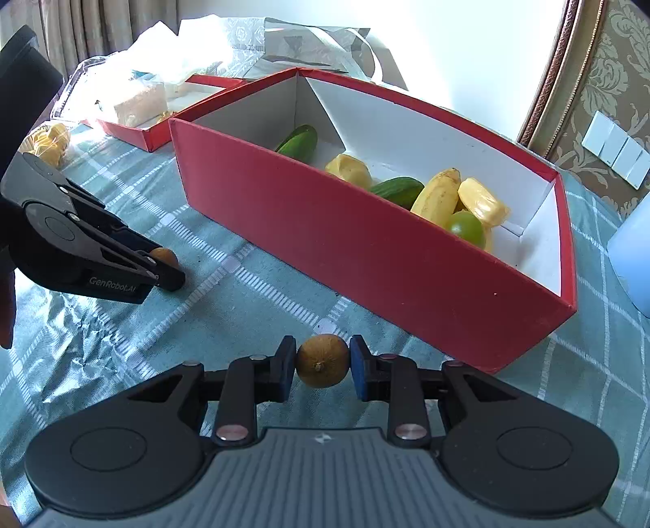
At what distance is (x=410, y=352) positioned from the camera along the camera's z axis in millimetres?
201

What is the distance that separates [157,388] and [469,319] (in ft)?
0.53

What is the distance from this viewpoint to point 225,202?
0.23m

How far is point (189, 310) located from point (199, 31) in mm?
580

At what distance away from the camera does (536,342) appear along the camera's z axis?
143 mm

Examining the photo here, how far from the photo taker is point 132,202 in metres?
0.27

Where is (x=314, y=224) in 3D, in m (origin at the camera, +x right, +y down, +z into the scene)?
(-0.005, -0.028, 0.187)

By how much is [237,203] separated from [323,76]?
190 millimetres

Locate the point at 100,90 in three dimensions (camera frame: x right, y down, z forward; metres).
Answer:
(-0.355, -0.288, 0.323)

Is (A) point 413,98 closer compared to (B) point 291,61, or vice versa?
(A) point 413,98

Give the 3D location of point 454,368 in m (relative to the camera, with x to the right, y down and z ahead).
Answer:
(0.041, 0.031, 0.085)

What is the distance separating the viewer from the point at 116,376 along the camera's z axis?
17.0cm

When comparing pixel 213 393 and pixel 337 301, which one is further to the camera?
pixel 337 301

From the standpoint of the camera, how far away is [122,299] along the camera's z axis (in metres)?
0.13

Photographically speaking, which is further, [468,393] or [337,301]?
[337,301]

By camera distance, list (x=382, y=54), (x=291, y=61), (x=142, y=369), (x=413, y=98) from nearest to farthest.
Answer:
1. (x=142, y=369)
2. (x=413, y=98)
3. (x=291, y=61)
4. (x=382, y=54)

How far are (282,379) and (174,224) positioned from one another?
219mm

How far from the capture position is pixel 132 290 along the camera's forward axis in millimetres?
138

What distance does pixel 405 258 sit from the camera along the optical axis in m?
0.16

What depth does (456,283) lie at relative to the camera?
0.499ft

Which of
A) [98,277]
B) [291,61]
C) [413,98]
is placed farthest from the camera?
[291,61]

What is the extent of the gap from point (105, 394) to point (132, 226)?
0.16 meters

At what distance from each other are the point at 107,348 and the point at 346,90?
332 millimetres
